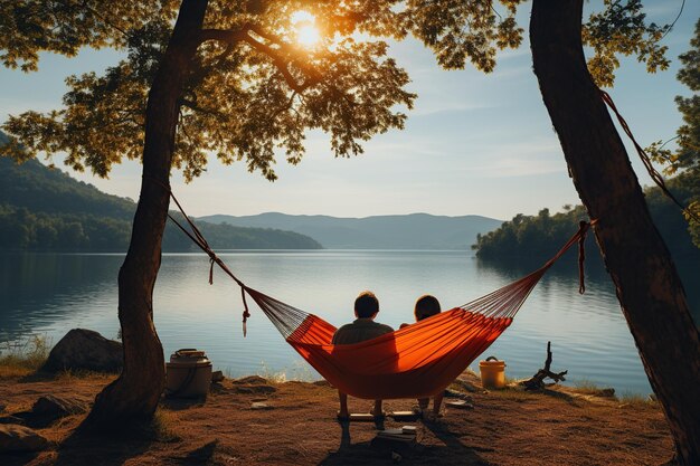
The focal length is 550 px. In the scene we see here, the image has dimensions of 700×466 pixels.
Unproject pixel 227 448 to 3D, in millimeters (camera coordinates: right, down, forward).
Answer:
(-1054, 1858, 4770)

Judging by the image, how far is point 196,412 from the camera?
20.5ft

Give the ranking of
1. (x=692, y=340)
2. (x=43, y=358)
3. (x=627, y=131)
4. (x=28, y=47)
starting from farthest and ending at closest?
(x=43, y=358) → (x=28, y=47) → (x=627, y=131) → (x=692, y=340)

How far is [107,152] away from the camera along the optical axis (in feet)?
29.1

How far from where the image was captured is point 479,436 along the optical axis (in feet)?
17.4

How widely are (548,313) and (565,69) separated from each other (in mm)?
29286

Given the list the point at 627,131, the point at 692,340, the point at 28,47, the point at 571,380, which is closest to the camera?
the point at 692,340

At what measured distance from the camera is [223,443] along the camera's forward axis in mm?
4941

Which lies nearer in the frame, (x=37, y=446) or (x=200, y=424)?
(x=37, y=446)

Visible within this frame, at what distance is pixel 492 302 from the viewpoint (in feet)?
16.9

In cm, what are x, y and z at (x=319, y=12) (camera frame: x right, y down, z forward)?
(-40, -290, 730)

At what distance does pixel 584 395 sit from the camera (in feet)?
26.8

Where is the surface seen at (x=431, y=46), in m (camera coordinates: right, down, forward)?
(1.12, -2.57, 7.63)

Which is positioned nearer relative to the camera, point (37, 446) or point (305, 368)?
point (37, 446)

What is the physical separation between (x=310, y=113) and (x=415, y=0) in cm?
230

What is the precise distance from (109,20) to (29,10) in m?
1.28

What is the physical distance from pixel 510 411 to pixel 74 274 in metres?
55.4

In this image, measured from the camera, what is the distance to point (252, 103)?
888cm

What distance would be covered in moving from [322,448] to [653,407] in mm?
4645

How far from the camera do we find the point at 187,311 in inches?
1222

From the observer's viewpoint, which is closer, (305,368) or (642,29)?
(642,29)

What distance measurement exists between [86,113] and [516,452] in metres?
7.47

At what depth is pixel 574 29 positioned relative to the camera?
13.0ft
